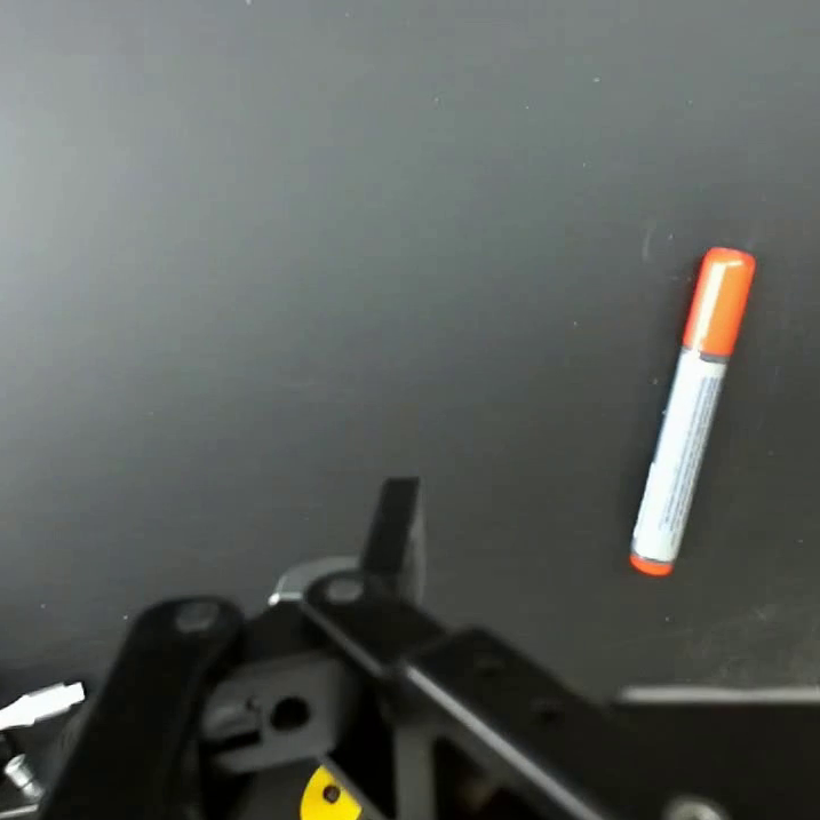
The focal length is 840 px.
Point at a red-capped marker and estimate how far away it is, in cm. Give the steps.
Position in the image: (689, 426)
Endpoints: (650, 574), (732, 249)
Size in the image = sqrt((732 - 650)^2 + (574 - 249)^2) = 335 px
True size: about 13.6 cm
Depth = focal length * true size / size in the image = 840 * 13.6 / 335 = 34.1 cm
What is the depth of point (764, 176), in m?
0.302
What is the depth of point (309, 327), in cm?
31.4
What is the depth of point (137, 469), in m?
0.331
